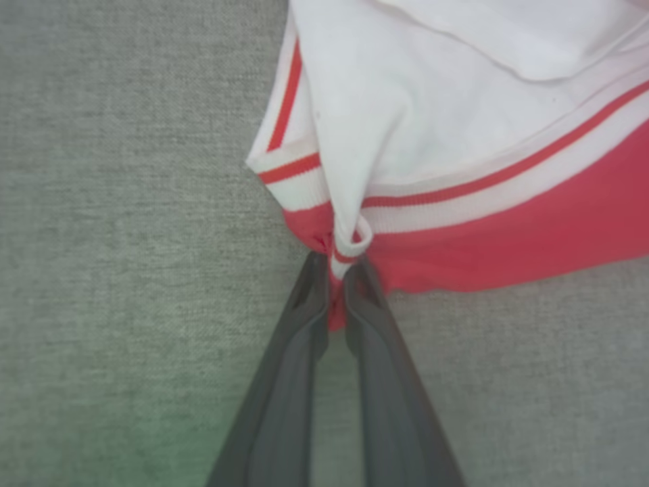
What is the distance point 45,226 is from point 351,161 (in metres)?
0.086

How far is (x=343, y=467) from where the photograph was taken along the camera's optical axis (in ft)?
0.318

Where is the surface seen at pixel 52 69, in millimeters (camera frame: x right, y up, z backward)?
(-81, 51, -99)

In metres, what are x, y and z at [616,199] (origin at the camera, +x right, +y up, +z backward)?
(0.095, 0.014, -0.099)

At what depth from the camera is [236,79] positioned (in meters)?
0.101

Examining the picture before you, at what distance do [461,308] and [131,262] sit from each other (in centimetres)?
9.6

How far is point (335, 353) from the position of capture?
3.81 inches

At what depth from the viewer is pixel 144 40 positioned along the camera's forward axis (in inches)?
3.97

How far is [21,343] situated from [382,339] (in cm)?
9.6

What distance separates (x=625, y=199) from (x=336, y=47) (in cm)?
10.5

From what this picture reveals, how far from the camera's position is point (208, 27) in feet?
0.335

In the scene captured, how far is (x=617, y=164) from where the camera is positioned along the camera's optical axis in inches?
3.88

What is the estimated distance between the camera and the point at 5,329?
9.3cm

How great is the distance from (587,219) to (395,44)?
0.271 ft

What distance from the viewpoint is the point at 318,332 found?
7.6 cm

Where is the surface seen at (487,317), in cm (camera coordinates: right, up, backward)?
(5.0, -2.3, -10.0)

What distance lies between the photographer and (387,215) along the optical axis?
0.317 feet

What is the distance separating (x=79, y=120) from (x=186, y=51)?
0.122 ft
